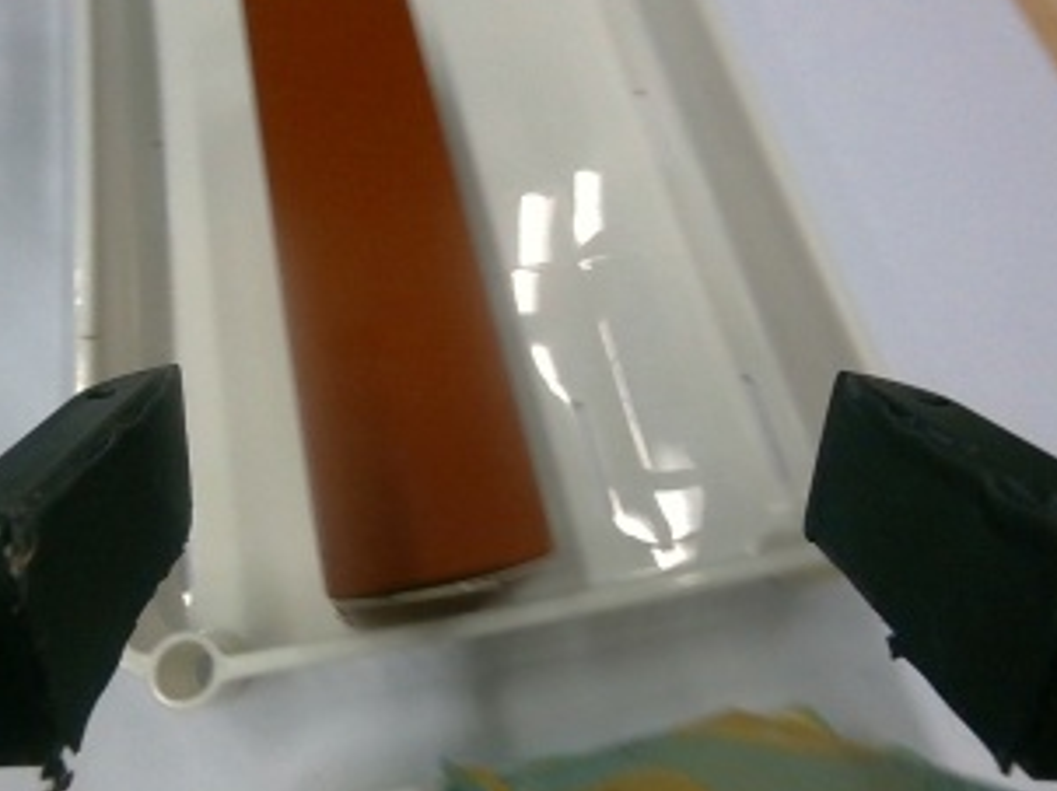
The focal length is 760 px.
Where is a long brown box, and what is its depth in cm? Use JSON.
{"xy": [432, 519], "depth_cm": 15.9}
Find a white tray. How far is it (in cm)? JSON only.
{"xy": [677, 337], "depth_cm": 24.2}
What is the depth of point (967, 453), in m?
0.07
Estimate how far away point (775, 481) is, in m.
0.23
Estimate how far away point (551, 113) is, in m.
0.28
